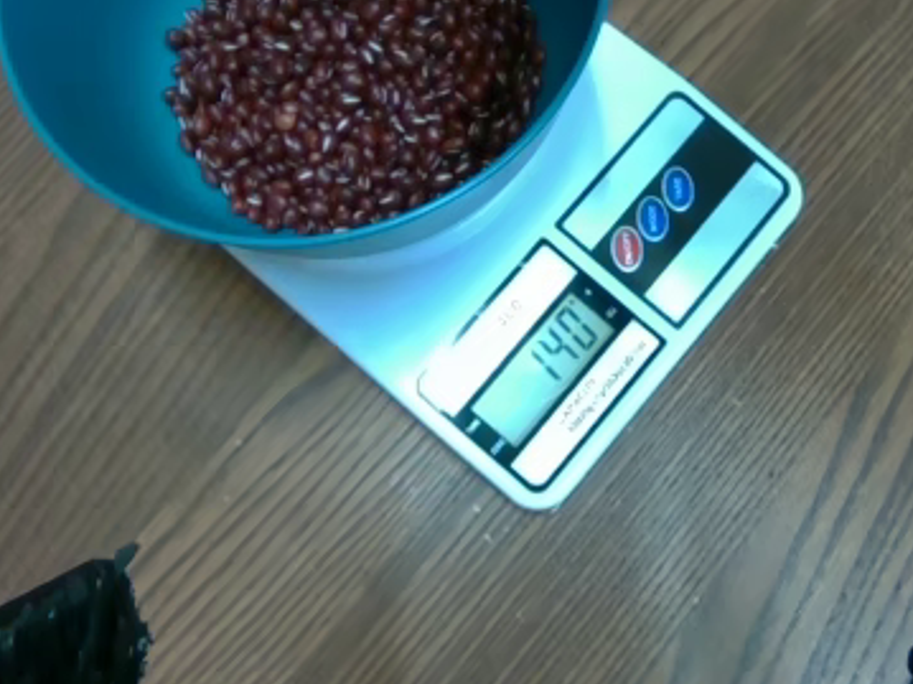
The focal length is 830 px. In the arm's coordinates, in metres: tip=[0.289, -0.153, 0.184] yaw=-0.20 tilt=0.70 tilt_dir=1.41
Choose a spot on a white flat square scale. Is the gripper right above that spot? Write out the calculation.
White flat square scale: pixel (405, 316)
Going straight down, the gripper lands at: (556, 554)
Error right in the picture ~ -0.052 m
Error up in the picture ~ 0.078 m
Picture right, in the arm's axes = (cos(yaw), sin(yaw)) = (cos(-0.20), sin(-0.20)) = (0.980, -0.199)
Picture up, in the arm's axes = (-sin(yaw), cos(yaw)) = (0.199, 0.980)
Move = error right * picture right + error up * picture up = -0.052 * (0.980, -0.199) + 0.078 * (0.199, 0.980) = (-0.035, 0.087) m
New position = tip + move = (0.289, -0.153) + (-0.035, 0.087) = (0.254, -0.066) m
Distance to move = sqrt((-0.035)**2 + 0.087**2) = 0.094 m
Lined up (within 0.02 m)? 0.094 >= 0.02, so no
